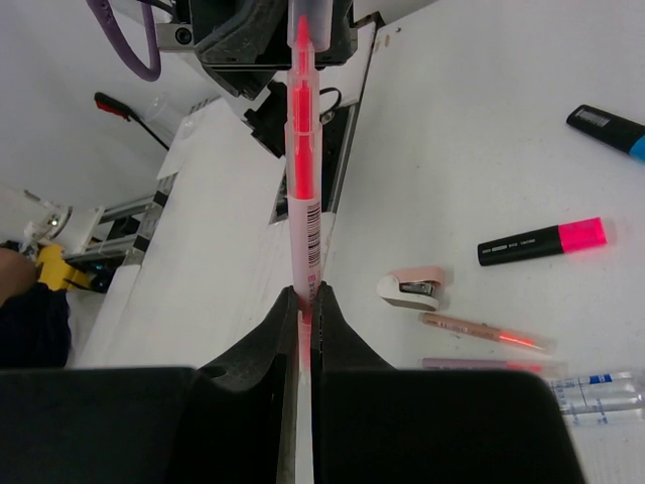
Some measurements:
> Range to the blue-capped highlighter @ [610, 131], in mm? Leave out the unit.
362
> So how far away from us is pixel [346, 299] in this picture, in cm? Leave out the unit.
47.7
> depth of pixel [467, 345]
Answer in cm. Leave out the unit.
36.8
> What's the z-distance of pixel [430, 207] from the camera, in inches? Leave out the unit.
18.2
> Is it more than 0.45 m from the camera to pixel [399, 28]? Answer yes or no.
Yes
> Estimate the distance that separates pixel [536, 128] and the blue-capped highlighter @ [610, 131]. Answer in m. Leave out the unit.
0.075
